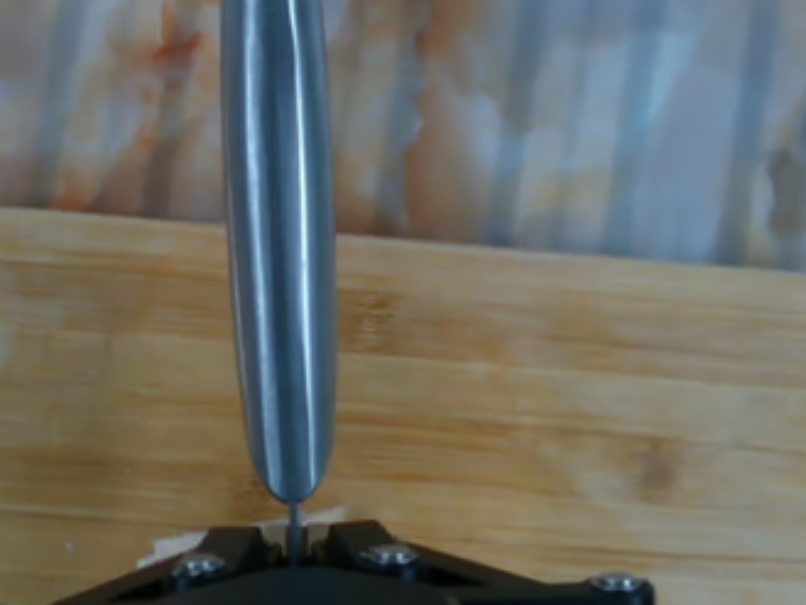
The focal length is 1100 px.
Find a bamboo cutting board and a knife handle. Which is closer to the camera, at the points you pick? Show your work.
Bamboo cutting board: pixel (603, 407), depth ~ 36.5 cm
Knife handle: pixel (273, 15), depth ~ 16.1 cm
Depths: 16.1 < 36.5
Answer: knife handle
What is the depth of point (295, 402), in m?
0.163
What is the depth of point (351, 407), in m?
0.363
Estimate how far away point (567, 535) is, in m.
0.362
